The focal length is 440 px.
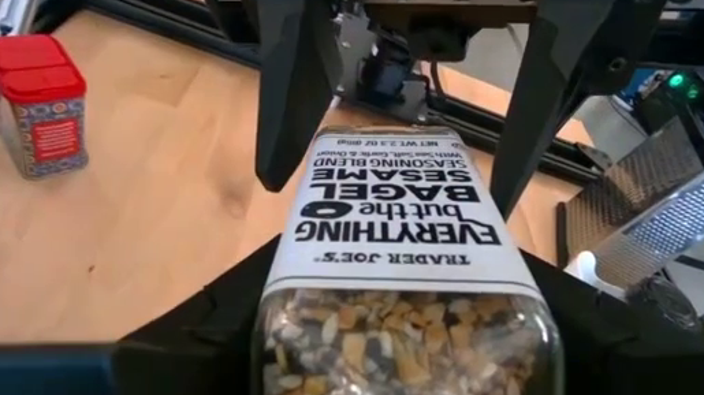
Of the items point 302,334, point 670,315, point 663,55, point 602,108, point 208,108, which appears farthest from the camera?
point 602,108

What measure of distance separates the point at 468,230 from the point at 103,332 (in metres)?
0.281

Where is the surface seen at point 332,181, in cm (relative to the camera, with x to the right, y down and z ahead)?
(-0.4, -0.4, 9.3)

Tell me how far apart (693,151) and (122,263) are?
48.7cm

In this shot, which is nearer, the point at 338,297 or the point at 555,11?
the point at 338,297

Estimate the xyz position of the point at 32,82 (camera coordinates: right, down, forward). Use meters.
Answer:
(-0.206, -0.074, 0.280)

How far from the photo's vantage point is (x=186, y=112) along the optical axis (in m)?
0.431

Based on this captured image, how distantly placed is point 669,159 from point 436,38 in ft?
1.252

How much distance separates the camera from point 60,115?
0.298 m

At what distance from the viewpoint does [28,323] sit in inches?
10.55

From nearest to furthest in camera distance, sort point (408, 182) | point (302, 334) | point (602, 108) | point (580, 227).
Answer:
point (302, 334)
point (408, 182)
point (580, 227)
point (602, 108)

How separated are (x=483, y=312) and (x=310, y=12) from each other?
0.101 meters

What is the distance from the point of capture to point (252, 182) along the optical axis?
0.405m

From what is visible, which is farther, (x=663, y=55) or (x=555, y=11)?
(x=663, y=55)

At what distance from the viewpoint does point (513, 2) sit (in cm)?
14.1

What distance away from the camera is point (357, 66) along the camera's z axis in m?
0.550

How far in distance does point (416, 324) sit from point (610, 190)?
1.683ft

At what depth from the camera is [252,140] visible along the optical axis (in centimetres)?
44.0

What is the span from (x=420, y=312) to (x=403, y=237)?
0.051 feet

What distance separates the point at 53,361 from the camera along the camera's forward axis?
3.5 centimetres

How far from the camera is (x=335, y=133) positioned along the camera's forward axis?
0.388 feet

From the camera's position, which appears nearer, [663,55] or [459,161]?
[459,161]

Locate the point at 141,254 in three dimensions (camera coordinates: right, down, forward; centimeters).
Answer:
(-15.3, 4.1, 32.2)
